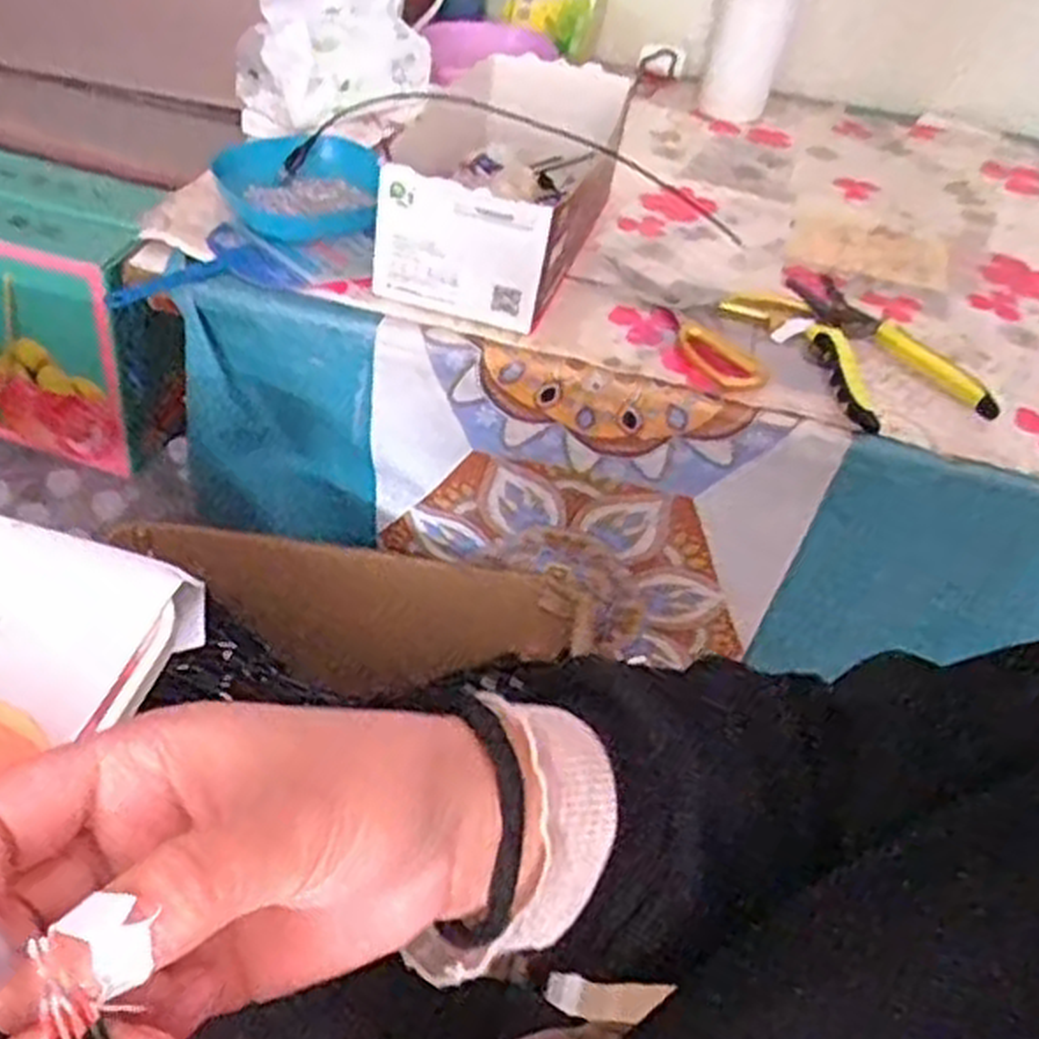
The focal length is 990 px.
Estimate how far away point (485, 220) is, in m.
0.695
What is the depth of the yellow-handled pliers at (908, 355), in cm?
68.9
